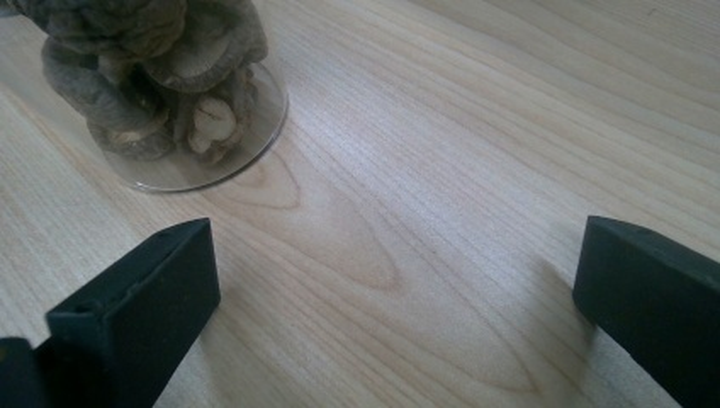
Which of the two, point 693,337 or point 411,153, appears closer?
point 693,337

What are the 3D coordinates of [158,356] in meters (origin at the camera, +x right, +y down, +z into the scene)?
(-0.020, 0.015, 0.037)

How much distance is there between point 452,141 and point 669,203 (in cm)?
3.8

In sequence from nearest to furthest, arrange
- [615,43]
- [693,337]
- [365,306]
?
[693,337] → [365,306] → [615,43]

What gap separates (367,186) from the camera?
0.06 metres

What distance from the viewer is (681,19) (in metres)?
0.08

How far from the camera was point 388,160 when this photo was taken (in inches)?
2.63

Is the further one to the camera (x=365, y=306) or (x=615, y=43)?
(x=615, y=43)

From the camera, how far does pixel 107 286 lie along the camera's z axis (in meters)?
0.03

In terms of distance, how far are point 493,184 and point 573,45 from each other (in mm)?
42

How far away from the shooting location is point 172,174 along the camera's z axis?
66 mm

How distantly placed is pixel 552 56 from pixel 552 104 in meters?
0.01

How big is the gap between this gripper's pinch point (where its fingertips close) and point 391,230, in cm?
5.2

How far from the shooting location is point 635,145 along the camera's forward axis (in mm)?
68

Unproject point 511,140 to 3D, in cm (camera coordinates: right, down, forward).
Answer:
(2.8, -1.2, 6.9)

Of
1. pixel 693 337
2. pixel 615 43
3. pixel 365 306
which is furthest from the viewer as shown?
pixel 615 43

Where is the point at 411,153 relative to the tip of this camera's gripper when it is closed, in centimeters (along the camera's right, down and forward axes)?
(0.1, -1.6, -4.5)

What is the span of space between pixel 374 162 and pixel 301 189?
14 mm

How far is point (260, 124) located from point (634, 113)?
0.07 meters

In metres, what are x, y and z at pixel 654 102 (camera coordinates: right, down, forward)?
(0.058, -0.020, 0.073)

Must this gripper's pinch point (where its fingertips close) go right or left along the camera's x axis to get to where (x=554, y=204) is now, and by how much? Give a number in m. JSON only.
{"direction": "right", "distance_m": 0.024}

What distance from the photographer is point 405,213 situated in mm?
62

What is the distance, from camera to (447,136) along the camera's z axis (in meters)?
0.07

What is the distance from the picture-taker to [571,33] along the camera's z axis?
8.2cm

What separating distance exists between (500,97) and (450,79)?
1.1 centimetres

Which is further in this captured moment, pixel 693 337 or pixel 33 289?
pixel 33 289
